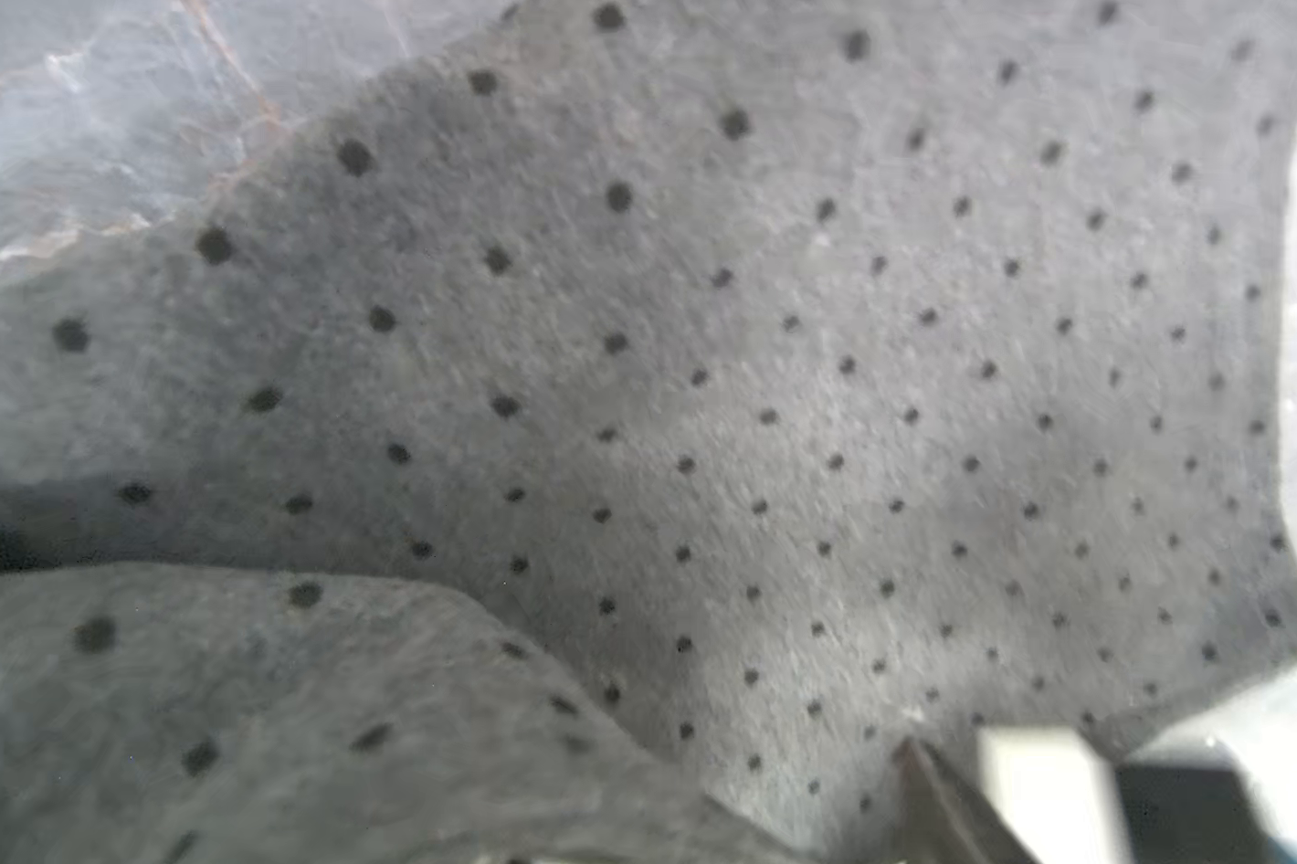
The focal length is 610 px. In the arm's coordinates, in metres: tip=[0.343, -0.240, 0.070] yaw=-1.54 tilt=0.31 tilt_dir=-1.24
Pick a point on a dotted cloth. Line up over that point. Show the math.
Dotted cloth: at (777, 340)
Spot straight below the gripper: (627, 547)
Offset right in the picture ≈ 0.036 m
Offset up in the picture ≈ 0.045 m
Picture right, in the arm's axes = (cos(yaw), sin(yaw)) = (cos(-1.54), sin(-1.54)) = (0.031, -1.000)
Picture up, in the arm's axes = (-sin(yaw), cos(yaw)) = (1.000, 0.031)
Move = offset right * picture right + offset up * picture up = 0.036 * (0.031, -1.000) + 0.045 * (1.000, 0.031) = (0.046, -0.035) m
Target = tip + move = (0.343, -0.240) + (0.046, -0.035) = (0.389, -0.275) m
Length of the move = sqrt(0.046^2 + (-0.035)^2) = 0.058 m
Already lined up (within 0.02 m)? 0.058 >= 0.02, so no
